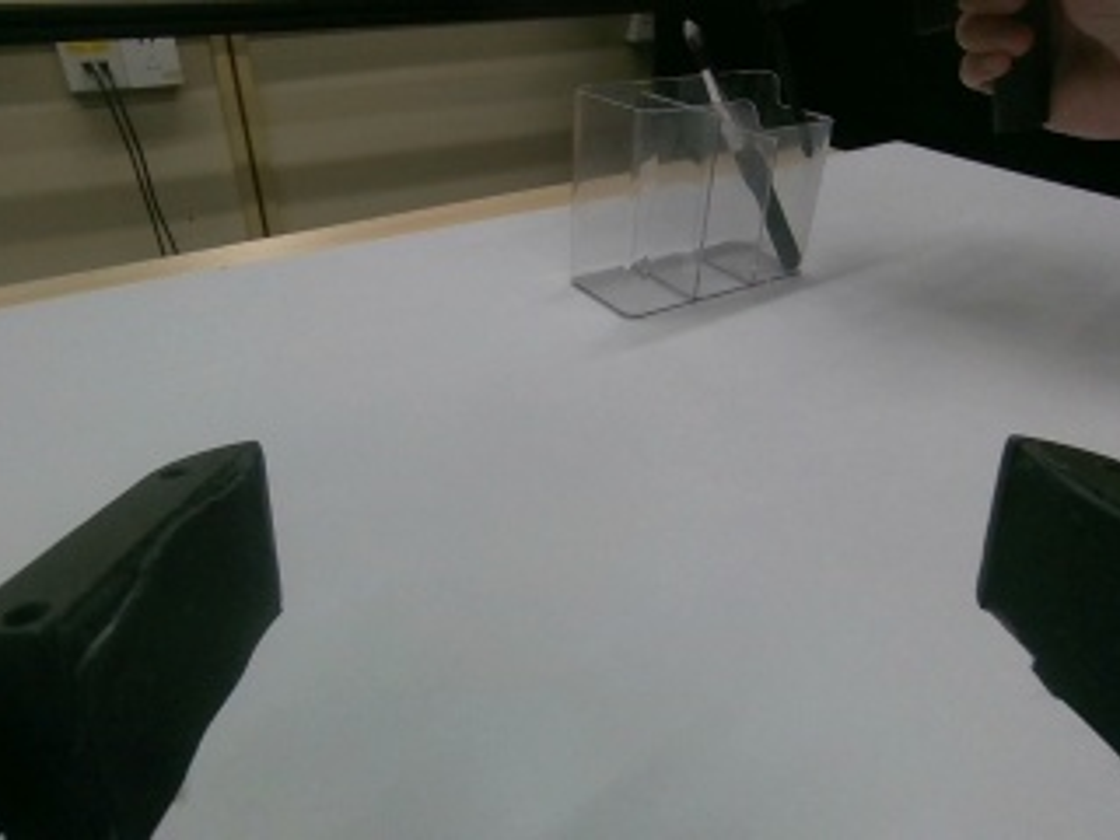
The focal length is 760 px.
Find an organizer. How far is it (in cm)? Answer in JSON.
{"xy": [698, 166], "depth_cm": 35.3}
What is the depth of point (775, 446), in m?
0.29
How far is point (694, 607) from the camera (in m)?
0.22
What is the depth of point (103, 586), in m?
0.06
